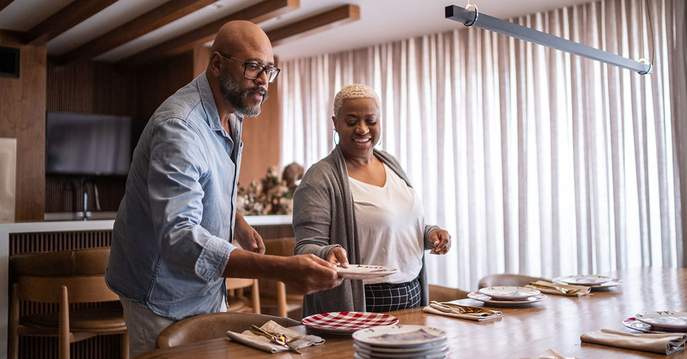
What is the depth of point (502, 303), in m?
1.88
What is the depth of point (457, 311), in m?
1.72
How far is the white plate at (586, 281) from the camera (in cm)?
230.3
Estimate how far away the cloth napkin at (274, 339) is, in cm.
139.0
